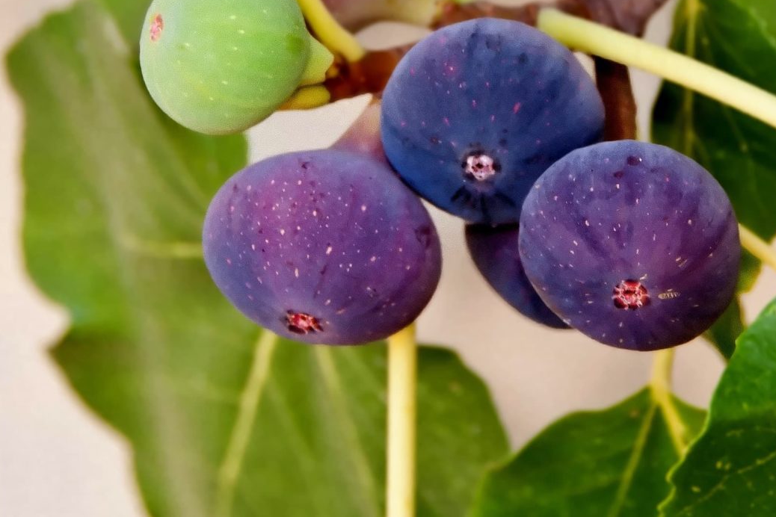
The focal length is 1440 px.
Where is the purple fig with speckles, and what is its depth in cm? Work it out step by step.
Position in the image: (322, 247)
Edges: (207, 221), (436, 273)
Size in pixels = √((436 − 207)² + (273 − 221)²) = 235 px
Physical size ≈ 4.3 cm
Distance from the camera = focal length × physical size / size in pixels = 1440 × 4.3 / 235 = 26.3 cm
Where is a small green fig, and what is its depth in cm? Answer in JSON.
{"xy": [226, 44], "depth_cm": 25.5}
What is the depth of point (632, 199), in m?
0.248
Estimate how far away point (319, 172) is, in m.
0.261
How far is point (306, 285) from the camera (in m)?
0.255
